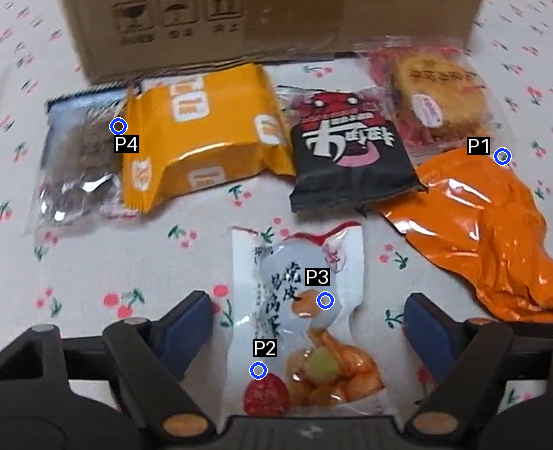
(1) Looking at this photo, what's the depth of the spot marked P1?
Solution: Roughly 21.4 centimeters from the viewpoint.
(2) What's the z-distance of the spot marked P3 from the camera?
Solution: Its depth is about 14.9 centimeters.
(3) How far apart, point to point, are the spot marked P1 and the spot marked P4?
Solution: About 20.5 centimeters apart.
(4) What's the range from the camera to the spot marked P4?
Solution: Somewhere near 18.9 centimeters.
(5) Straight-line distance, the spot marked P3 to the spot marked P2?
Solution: approx 3.6 centimeters
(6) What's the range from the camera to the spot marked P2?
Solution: It's 15.1 centimeters away.
